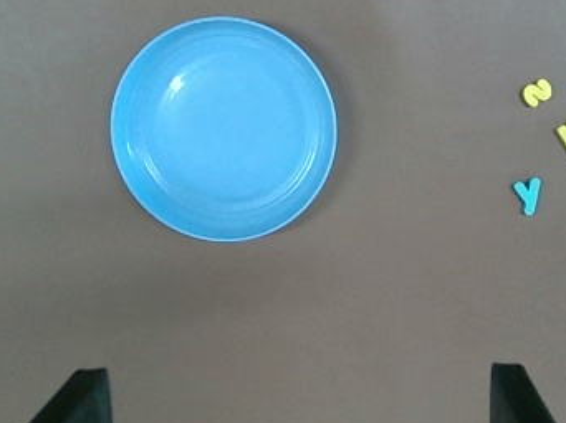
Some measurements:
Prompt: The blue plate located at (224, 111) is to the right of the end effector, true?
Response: No.

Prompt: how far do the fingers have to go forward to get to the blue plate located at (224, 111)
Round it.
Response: Around 42 cm.

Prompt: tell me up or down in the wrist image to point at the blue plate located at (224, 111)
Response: Up.

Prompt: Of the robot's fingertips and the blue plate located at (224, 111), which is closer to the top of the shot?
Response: The blue plate located at (224, 111).

